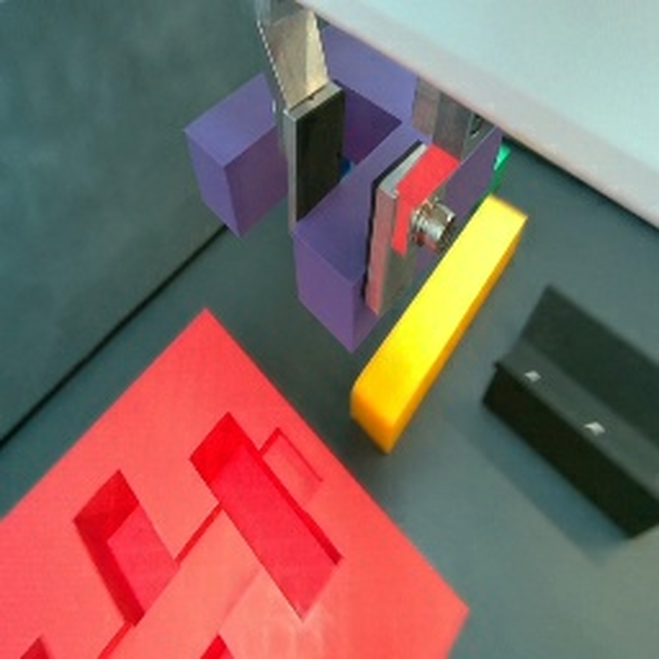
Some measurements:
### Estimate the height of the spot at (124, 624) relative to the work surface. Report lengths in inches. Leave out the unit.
2.1

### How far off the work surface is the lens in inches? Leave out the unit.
11.8

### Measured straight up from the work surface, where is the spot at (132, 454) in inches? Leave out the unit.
2.1

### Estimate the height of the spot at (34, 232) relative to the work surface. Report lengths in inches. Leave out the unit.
2.8

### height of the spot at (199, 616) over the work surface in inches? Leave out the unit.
1.7

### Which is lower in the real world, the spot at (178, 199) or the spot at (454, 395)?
spot at (454, 395)

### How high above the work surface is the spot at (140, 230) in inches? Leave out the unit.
1.5

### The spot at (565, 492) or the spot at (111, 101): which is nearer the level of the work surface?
spot at (565, 492)

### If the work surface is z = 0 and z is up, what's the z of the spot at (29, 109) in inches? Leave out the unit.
4.6

